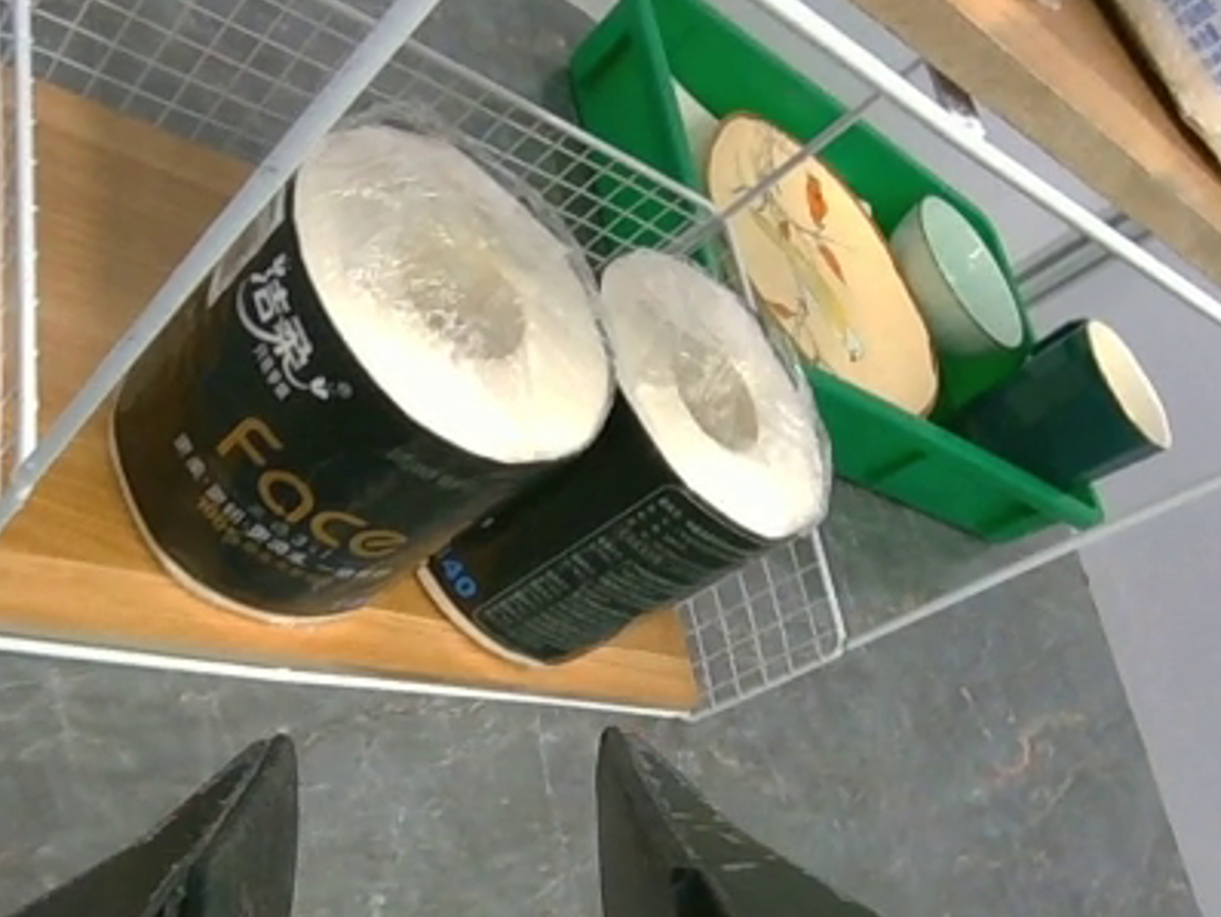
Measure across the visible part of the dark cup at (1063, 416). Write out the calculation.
Real span ~ 7.7 cm
Opposite edges: (1021, 365), (1107, 469)
Span in the image = sqrt((1107 - 1021)**2 + (469 - 365)**2) = 135 px
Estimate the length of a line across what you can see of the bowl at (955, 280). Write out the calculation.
Real span ~ 9.9 cm
Opposite edges: (920, 204), (989, 348)
Span in the image = sqrt((989 - 920)**2 + (348 - 204)**2) = 160 px
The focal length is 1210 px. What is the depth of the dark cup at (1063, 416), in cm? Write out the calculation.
Distance from the camera = focal length * real span / span in the image = 1210 * 7.7 / 135 = 69.0 cm
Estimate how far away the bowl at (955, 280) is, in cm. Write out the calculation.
Distance from the camera = focal length * real span / span in the image = 1210 * 9.9 / 160 = 74.9 cm
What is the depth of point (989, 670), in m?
0.684
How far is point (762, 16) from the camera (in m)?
0.742
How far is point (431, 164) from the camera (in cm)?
30.7
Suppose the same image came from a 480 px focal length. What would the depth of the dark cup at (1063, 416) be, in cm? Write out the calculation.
Distance from the camera = focal length * real span / span in the image = 480 * 7.7 / 135 = 27.4 cm
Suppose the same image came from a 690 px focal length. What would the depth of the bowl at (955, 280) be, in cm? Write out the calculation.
Distance from the camera = focal length * real span / span in the image = 690 * 9.9 / 160 = 42.7 cm
